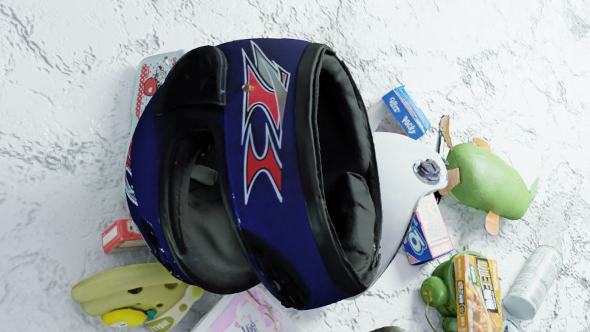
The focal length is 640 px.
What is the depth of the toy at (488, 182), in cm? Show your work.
Opposite edges: (438, 124), (535, 194)
Real size ≈ 20.8 cm
Size in pixels = √((535 − 438)² + (194 − 124)²) = 120 px
Depth = focal length × real size ÷ size in pixels = 640 × 20.8 ÷ 120 = 110.9 cm
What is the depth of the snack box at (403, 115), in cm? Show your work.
Opposite edges: (390, 91), (423, 135)
Real size ≈ 8.9 cm
Size in pixels = √((423 − 390)² + (135 − 91)²) = 55 px
Depth = focal length × real size ÷ size in pixels = 640 × 8.9 ÷ 55 = 103.6 cm
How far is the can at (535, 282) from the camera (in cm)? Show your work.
Opposite edges: (555, 248), (513, 317)
Real size ≈ 14.4 cm
Size in pixels = √((555 − 513)² + (317 − 248)²) = 81 px
Depth = focal length × real size ÷ size in pixels = 640 × 14.4 ÷ 81 = 113.8 cm
